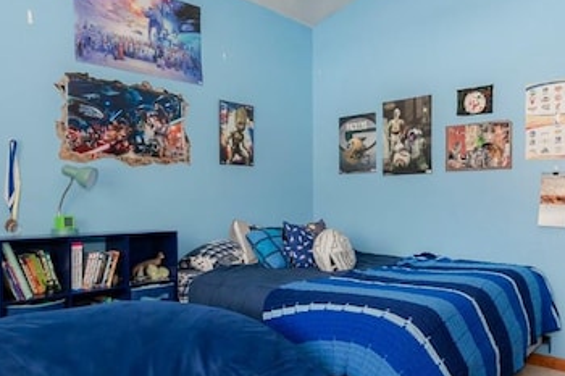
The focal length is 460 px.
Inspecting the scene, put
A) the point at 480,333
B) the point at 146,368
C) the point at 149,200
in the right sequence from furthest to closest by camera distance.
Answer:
the point at 149,200, the point at 480,333, the point at 146,368

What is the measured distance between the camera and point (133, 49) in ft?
11.0

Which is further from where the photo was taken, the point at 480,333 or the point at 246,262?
the point at 246,262

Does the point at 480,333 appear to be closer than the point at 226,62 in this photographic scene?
Yes

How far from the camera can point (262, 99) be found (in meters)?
4.11

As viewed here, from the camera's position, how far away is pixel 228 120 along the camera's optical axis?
3.87 metres

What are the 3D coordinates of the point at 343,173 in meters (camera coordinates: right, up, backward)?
(0.59, 0.13, -4.22)

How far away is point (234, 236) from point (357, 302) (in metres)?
1.85

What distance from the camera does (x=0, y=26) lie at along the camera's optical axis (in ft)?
9.53

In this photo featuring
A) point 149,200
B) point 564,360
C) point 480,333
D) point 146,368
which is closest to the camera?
point 146,368

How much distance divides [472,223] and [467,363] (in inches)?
62.9

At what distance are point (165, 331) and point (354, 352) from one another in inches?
28.1

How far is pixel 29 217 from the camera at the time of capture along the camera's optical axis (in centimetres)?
296

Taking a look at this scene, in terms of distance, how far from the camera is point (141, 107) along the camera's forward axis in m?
3.38

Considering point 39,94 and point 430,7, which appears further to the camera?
point 430,7

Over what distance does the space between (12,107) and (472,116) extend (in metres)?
2.96

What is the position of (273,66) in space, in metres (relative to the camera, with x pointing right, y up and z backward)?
(-0.05, 1.09, -4.20)

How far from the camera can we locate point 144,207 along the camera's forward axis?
3.41 metres

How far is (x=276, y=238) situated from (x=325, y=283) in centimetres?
114

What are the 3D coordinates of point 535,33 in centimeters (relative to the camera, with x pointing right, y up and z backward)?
(175, 108, -292)

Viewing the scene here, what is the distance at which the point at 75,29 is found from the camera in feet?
10.3

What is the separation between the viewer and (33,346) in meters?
1.44

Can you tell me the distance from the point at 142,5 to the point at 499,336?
10.3ft
